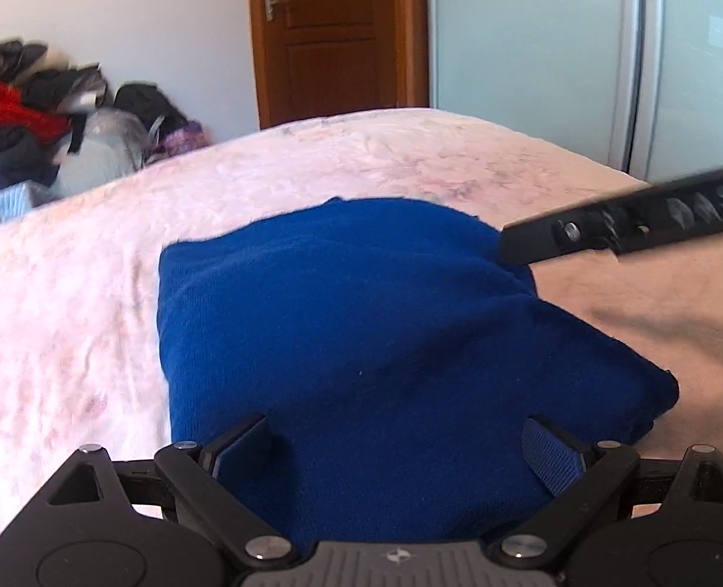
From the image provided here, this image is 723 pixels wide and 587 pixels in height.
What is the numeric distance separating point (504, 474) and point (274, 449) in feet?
0.242

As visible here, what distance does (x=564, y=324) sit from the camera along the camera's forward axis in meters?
0.161

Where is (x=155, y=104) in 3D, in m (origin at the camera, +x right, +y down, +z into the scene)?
(-0.934, -0.844, 1.648)

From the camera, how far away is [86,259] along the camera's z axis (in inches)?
12.08

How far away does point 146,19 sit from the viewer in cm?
153.4

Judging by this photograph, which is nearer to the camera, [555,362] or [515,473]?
[515,473]

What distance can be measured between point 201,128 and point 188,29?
0.526 meters

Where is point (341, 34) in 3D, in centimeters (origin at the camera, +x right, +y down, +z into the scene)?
(-13.0, -132.8, 193.7)

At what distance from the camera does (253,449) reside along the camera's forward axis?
4.74 inches

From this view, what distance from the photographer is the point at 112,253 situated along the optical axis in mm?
308

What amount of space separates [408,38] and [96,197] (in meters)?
1.107

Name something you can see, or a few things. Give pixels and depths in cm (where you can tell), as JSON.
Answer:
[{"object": "pink bed", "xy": [53, 306], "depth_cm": 25.3}, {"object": "glass wardrobe", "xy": [694, 56]}, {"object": "folded dark blue garment", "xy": [379, 330]}, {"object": "wooden door", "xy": [339, 21], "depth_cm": 188.9}]

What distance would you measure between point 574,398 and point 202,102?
2172 millimetres

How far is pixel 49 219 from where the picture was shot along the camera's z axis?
414 millimetres

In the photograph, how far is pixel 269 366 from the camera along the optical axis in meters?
0.157

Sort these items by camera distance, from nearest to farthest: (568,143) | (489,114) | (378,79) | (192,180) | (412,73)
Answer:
(192,180) → (568,143) → (489,114) → (412,73) → (378,79)

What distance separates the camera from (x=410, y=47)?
1.199m

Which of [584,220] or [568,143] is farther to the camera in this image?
[568,143]
